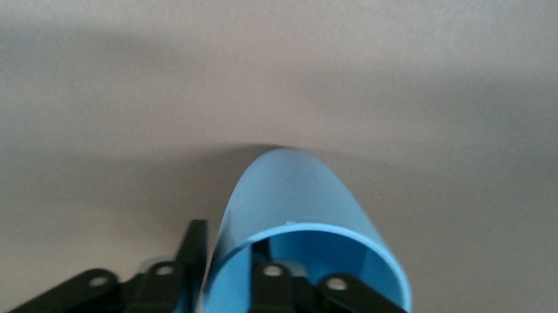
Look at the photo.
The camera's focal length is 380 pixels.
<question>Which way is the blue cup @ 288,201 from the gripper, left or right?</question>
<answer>right</answer>
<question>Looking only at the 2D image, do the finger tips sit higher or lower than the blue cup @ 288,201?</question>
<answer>lower</answer>
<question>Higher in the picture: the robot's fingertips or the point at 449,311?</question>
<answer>the robot's fingertips</answer>
